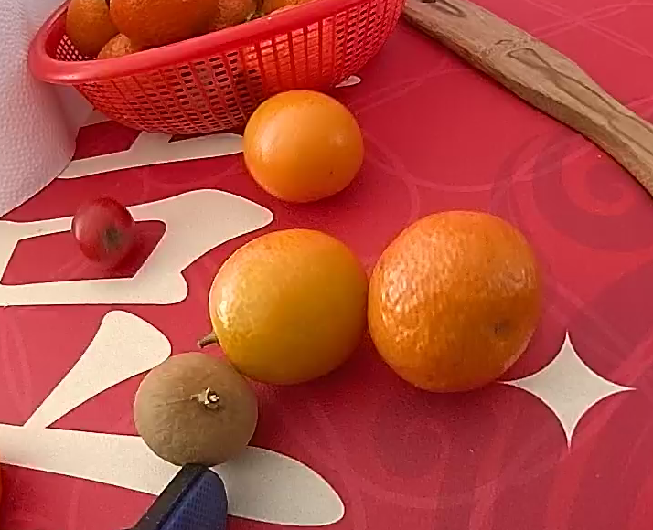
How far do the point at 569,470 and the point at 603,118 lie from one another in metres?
0.120

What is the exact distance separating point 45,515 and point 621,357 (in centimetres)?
15.2

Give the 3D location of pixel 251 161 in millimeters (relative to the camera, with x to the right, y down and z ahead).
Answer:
(-23, -31, 165)

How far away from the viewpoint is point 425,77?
0.699 ft

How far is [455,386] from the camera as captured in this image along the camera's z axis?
0.109 meters

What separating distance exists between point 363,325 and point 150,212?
0.099 meters

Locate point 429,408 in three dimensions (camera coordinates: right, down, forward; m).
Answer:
(0.023, 0.032, 0.123)

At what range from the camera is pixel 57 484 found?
0.128 m

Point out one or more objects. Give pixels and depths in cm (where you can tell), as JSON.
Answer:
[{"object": "red mesh basket", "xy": [302, 55]}, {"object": "brown round fruit", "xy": [194, 408], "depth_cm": 11.3}]

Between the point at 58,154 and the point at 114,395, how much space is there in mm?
124

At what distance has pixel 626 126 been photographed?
163mm

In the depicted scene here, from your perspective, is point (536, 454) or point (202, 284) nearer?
point (536, 454)

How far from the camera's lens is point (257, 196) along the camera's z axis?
0.181 m

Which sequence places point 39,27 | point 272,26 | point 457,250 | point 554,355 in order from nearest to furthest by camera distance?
point 457,250 < point 554,355 < point 272,26 < point 39,27

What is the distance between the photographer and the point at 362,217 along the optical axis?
6.52 inches

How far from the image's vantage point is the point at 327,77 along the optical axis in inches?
7.59

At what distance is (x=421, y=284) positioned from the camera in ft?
0.341

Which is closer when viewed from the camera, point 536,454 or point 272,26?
point 536,454
